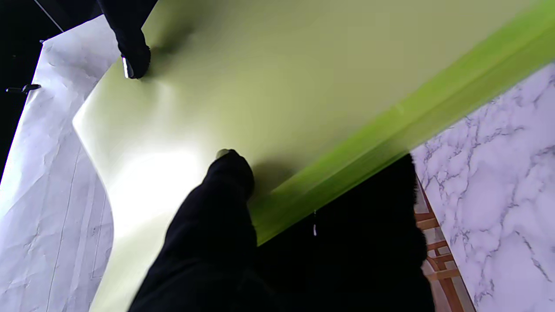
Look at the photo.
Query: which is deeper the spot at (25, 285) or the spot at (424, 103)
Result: spot at (25, 285)
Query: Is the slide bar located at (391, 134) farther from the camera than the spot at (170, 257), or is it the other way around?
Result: slide bar located at (391, 134)
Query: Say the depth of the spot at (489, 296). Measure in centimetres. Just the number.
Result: 30.1
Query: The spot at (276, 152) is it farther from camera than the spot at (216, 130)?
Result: nope
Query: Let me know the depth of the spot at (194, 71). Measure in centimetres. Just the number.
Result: 18.6
